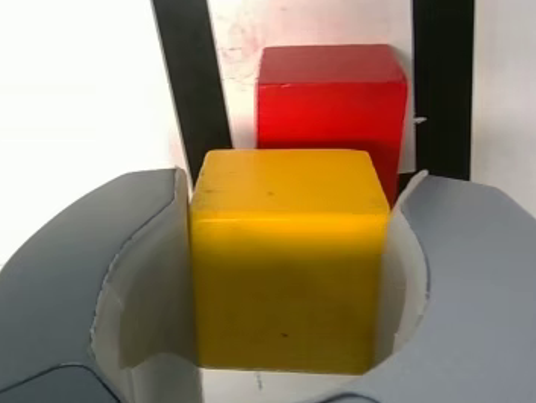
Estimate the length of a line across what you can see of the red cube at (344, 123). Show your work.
Real span ≈ 3.9 cm
Edge pixels: (257, 123), (403, 123)
Span in pixels = 403 - 257 = 146 px
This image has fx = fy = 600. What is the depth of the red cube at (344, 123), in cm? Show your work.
Distance from the camera = focal length * real span / span in pixels = 600 * 3.9 / 146 = 16.0 cm
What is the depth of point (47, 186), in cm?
23.3
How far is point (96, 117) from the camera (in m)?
0.215
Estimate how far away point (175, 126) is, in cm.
21.2
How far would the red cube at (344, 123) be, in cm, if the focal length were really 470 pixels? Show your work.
Distance from the camera = focal length * real span / span in pixels = 470 * 3.9 / 146 = 12.6 cm
